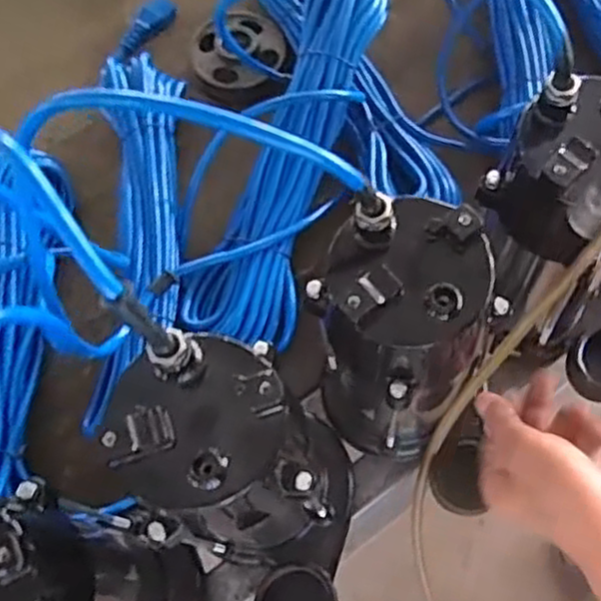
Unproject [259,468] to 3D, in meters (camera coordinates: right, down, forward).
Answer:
(-0.018, 0.081, 0.350)

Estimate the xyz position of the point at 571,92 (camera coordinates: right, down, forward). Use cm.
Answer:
(14.3, -10.9, 37.5)

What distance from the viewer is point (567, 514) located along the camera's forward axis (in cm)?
35.9

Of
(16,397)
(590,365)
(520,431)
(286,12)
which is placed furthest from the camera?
(286,12)

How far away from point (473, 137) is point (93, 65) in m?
0.382

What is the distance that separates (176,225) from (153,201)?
1.19 inches

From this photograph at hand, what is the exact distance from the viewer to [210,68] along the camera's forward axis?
70.9cm

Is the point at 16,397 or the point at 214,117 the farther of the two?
the point at 16,397

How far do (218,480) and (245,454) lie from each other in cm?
1.8

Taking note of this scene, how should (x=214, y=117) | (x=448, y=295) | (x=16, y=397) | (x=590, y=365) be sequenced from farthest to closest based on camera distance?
(x=16, y=397) > (x=590, y=365) > (x=448, y=295) > (x=214, y=117)

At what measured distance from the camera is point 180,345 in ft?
1.127

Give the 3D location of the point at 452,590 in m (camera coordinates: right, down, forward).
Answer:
(0.260, 0.495, 1.186)

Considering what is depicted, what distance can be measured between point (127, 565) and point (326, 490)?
14.1 centimetres

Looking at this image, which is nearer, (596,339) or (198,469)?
(198,469)

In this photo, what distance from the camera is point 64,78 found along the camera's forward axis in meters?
0.767

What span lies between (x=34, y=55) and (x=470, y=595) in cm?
99.8

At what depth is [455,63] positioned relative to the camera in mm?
774

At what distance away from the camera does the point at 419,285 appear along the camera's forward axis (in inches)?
14.25

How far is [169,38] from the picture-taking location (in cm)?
74.9

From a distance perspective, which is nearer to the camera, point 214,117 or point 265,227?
point 214,117

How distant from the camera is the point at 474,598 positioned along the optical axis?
1.177 metres

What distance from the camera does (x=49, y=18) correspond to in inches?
31.02

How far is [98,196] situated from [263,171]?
0.192m
